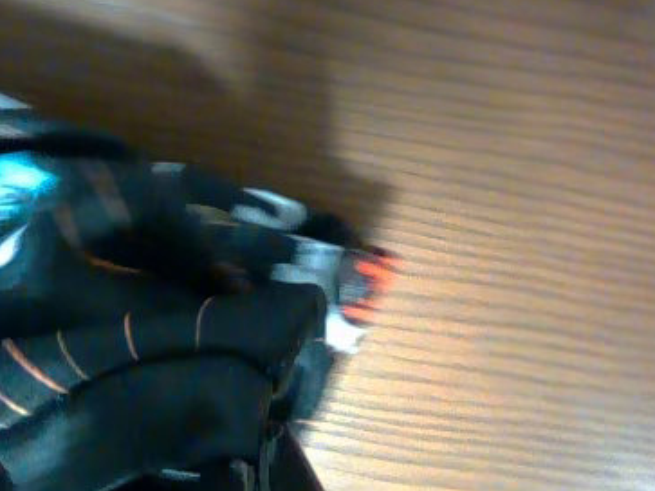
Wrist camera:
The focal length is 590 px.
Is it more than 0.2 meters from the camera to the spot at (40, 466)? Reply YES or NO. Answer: NO
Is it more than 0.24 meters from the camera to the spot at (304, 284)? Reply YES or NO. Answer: NO
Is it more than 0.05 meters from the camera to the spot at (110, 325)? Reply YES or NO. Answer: YES
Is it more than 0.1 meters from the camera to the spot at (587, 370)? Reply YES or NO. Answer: YES
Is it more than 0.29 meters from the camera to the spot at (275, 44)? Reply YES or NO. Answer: NO
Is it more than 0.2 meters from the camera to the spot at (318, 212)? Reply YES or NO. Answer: NO
